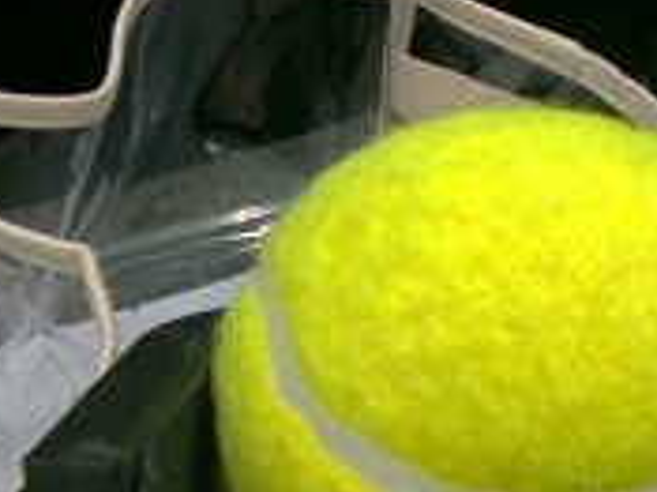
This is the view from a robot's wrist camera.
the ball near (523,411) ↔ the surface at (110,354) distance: 5.7 in
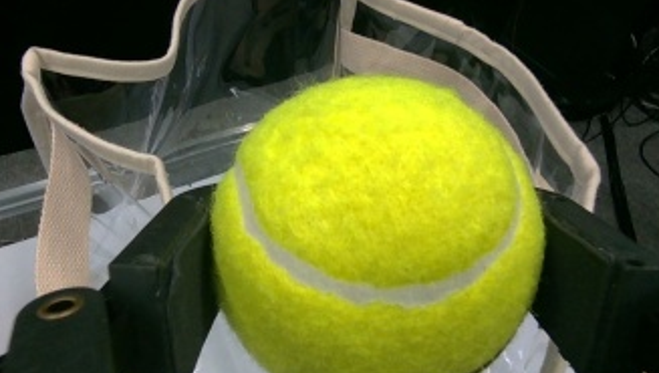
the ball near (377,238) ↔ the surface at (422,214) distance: 0.3 in
